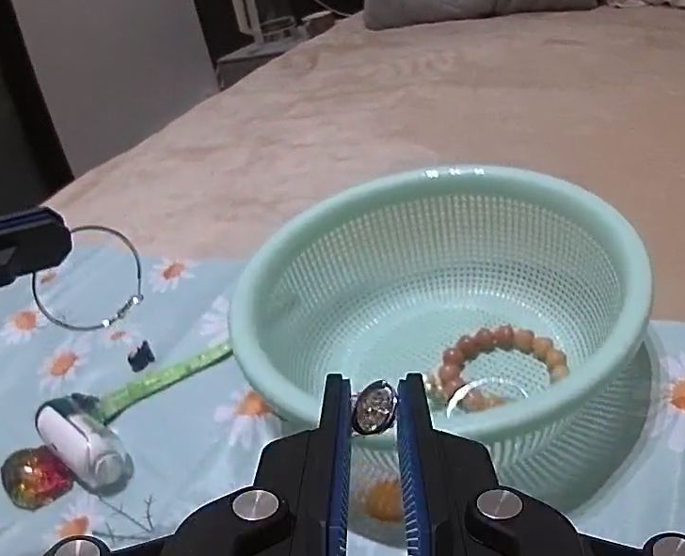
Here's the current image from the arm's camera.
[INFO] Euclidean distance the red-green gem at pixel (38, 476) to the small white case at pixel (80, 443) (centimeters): 4
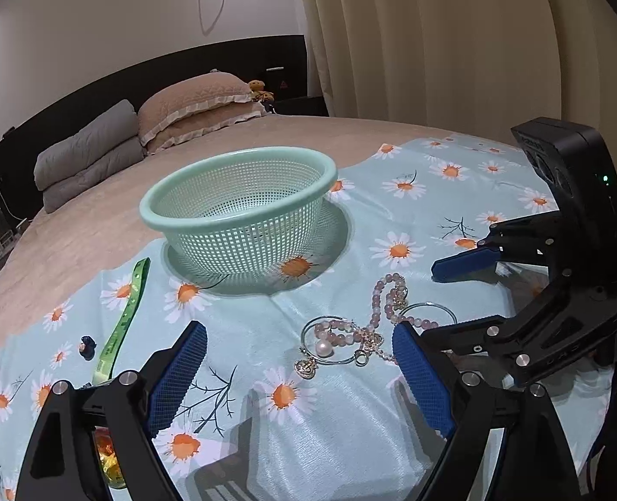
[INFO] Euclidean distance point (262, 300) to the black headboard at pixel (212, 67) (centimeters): 180
